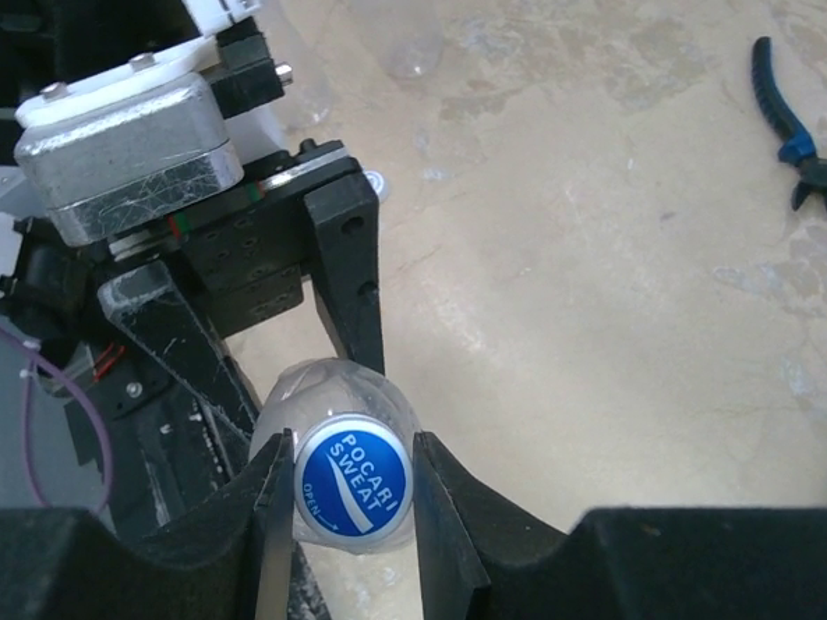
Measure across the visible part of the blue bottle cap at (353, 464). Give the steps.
Real size ≈ 2.9 cm
Endpoints: (353, 414), (353, 545)
Size in the image = 545 - 414 = 131 px
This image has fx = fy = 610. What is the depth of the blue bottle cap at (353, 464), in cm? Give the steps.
Distance from the camera = focal length × real size / size in the image = 610 × 2.9 / 131 = 13.5 cm
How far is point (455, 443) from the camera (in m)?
0.45
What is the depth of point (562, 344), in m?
0.45
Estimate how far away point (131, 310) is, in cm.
17.5
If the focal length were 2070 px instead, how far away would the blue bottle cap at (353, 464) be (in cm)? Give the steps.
Distance from the camera = focal length × real size / size in the image = 2070 × 2.9 / 131 = 45.8 cm
